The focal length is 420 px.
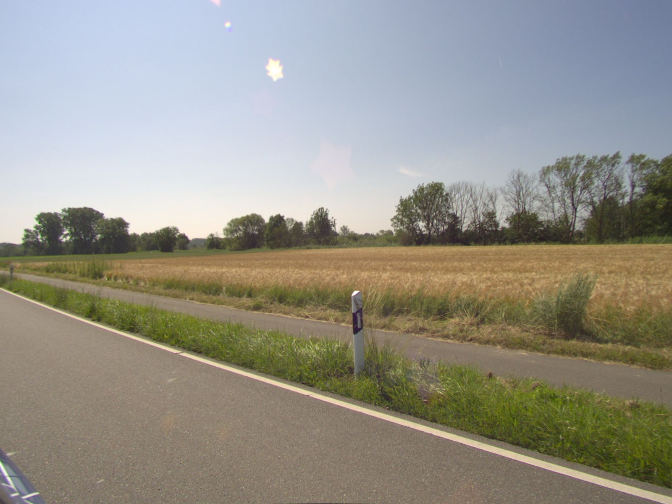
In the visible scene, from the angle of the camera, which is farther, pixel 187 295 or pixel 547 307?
pixel 187 295

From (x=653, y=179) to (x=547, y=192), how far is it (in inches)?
585

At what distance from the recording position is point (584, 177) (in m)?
66.6

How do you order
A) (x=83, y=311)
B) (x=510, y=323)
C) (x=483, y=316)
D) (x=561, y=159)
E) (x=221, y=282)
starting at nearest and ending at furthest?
1. (x=510, y=323)
2. (x=483, y=316)
3. (x=83, y=311)
4. (x=221, y=282)
5. (x=561, y=159)

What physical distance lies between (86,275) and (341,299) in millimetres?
22194

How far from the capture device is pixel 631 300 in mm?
8699

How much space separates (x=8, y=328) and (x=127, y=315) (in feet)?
8.15

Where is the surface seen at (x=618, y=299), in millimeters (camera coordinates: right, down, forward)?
(5875, 966, 8822)

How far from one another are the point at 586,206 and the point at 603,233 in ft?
17.9

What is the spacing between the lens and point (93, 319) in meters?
9.90

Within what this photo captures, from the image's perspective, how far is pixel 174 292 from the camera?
684 inches

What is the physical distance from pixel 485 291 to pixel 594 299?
3.55m

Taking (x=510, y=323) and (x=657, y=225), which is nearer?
(x=510, y=323)

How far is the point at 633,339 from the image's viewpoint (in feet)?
23.7

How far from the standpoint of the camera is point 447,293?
10369 mm

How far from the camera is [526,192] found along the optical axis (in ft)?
251

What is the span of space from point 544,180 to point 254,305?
73192 mm

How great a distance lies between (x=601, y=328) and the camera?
776 cm

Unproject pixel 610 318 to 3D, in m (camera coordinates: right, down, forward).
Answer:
(5.00, 1.18, 7.73)

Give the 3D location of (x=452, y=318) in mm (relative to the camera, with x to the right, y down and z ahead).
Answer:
(2584, 1443, 9364)

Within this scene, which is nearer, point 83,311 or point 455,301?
point 455,301

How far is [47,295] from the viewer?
14.0 metres

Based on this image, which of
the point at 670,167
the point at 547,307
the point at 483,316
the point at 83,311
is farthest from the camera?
the point at 670,167
